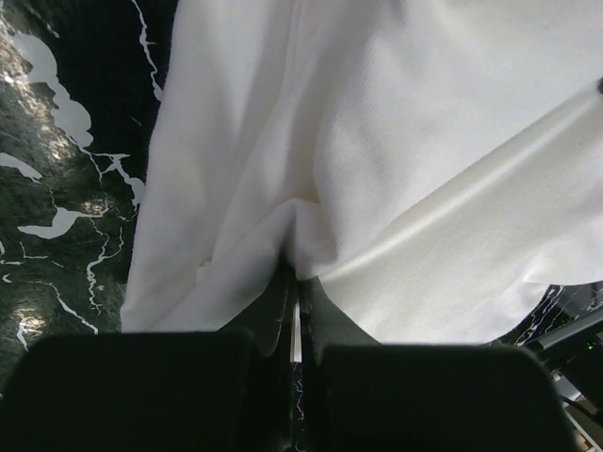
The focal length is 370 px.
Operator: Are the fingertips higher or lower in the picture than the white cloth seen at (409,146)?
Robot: The fingertips are lower in the picture.
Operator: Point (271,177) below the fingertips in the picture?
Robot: No.
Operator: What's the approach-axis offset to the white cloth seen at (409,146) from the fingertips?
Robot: 0.4 inches ahead.
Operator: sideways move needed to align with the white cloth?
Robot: Close to 1.3 inches to the right.
